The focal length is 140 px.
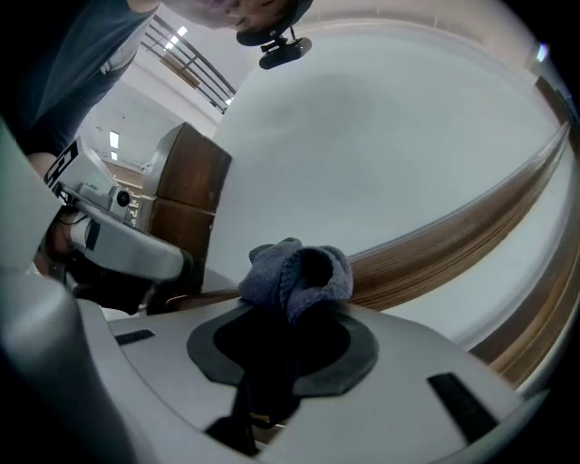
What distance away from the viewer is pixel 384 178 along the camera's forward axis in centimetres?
17.3

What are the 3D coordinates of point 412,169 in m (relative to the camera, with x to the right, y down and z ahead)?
(0.183, -0.091, 0.154)

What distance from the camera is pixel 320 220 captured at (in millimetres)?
205

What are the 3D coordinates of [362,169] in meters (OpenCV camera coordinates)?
(0.111, -0.094, 0.190)

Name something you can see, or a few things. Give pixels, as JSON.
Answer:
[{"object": "cloth", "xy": [298, 269]}]

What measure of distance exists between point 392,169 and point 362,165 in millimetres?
48

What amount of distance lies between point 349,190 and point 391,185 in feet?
0.205

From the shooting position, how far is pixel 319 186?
0.216 meters

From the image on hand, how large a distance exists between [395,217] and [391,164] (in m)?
0.086

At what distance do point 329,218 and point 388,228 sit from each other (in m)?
0.084

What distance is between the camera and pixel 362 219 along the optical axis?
0.179m

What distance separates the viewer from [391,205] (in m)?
0.164

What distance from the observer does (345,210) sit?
19.1 cm

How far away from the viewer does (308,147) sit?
238mm

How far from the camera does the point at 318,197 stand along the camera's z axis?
21.4 cm
